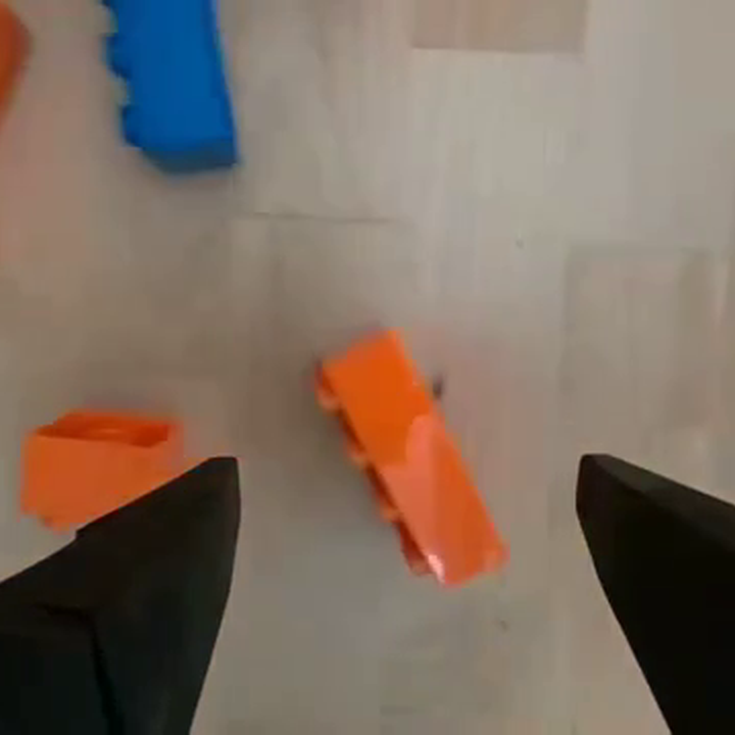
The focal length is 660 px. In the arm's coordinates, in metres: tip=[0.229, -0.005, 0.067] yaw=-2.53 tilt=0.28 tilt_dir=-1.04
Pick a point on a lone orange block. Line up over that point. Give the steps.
Lone orange block: at (407, 460)
Spot straight below the gripper: (392, 435)
Gap right in the image ≈ 0.004 m
Gap up in the image ≈ -0.005 m
Image right, in the arm's axes = (cos(yaw), sin(yaw)) = (cos(-2.53), sin(-2.53)) = (-0.819, -0.574)
Image up, in the arm's axes = (-sin(yaw), cos(yaw)) = (0.574, -0.819)
Move = gap right * image right + gap up * image up = 0.004 * (-0.819, -0.574) + (-0.005) * (0.574, -0.819) = (-0.006, 0.002) m
Target = tip + move = (0.229, -0.005) + (-0.006, 0.002) = (0.223, -0.003) m
Distance to move = sqrt((-0.006)^2 + 0.002^2) = 0.006 m
Lined up before moving (within 0.02 m)? 0.006 < 0.02, so yes
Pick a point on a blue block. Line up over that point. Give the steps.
Blue block: at (168, 82)
Spot straight below the gripper: (392, 435)
Gap right in the image ≈ -0.050 m
Gap up in the image ≈ 0.079 m
Image right, in the arm's axes = (cos(yaw), sin(yaw)) = (cos(-2.53), sin(-2.53)) = (-0.819, -0.574)
Image up, in the arm's axes = (-sin(yaw), cos(yaw)) = (0.574, -0.819)
Move = gap right * image right + gap up * image up = -0.050 * (-0.819, -0.574) + 0.079 * (0.574, -0.819) = (0.086, -0.036) m
Target = tip + move = (0.229, -0.005) + (0.086, -0.036) = (0.315, -0.041) m
Distance to move = sqrt(0.086^2 + (-0.036)^2) = 0.093 m
Lined up before moving (within 0.02 m)? 0.093 >= 0.02, so no
